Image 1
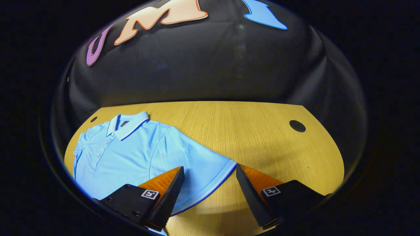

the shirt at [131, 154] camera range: 16.9cm
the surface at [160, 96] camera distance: 37.2cm
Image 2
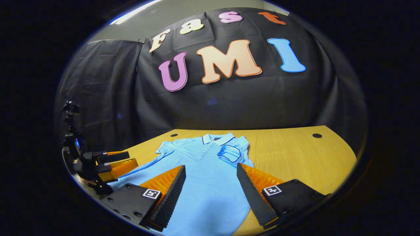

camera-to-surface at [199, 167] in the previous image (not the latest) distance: 15.4cm
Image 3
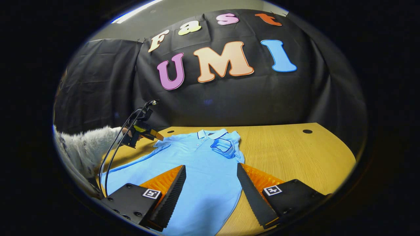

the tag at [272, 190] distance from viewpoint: 5.9cm
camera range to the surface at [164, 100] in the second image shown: 79.5cm
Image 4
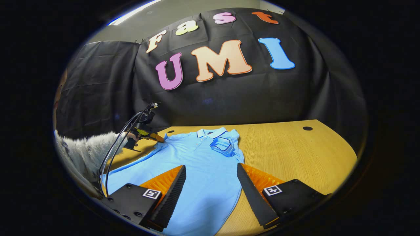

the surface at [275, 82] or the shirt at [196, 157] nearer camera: The shirt at [196, 157]
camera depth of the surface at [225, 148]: 36.6cm
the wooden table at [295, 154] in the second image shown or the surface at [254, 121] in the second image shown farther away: The surface at [254, 121] in the second image shown
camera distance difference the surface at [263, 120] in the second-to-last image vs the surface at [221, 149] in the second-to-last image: 23.2cm
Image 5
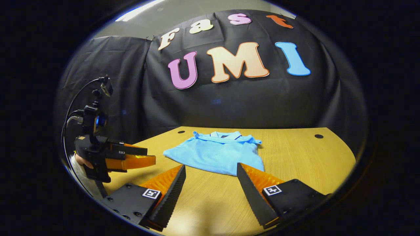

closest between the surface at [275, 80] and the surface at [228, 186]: The surface at [228, 186]
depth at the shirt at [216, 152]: 39.3cm
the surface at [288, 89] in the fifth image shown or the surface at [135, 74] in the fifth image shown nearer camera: The surface at [288, 89] in the fifth image shown
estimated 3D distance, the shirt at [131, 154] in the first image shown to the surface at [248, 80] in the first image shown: 42.1cm
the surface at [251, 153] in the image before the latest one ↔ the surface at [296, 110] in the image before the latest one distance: 48.2cm
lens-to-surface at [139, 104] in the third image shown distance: 87.4cm
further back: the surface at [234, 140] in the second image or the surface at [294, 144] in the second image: The surface at [234, 140] in the second image
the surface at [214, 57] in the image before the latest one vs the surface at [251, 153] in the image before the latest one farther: The surface at [214, 57] in the image before the latest one
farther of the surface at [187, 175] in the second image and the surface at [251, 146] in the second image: The surface at [251, 146] in the second image
